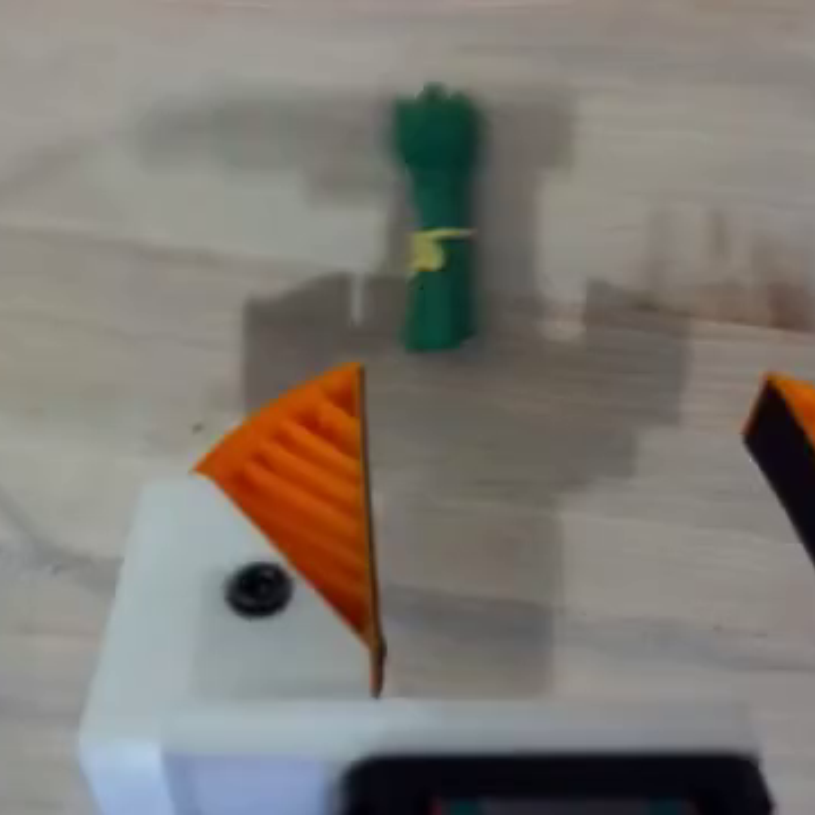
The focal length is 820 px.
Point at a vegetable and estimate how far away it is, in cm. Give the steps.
Pixel: (435, 218)
Opposite edges: (438, 84), (438, 349)
Size in pixels = 349 - 84 = 265 px
True size ≈ 10.5 cm
Distance from the camera = focal length * true size / size in pixels = 820 * 10.5 / 265 = 32.5 cm
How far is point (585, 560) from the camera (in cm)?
35.9
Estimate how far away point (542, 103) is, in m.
0.339
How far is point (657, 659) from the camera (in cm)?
36.6
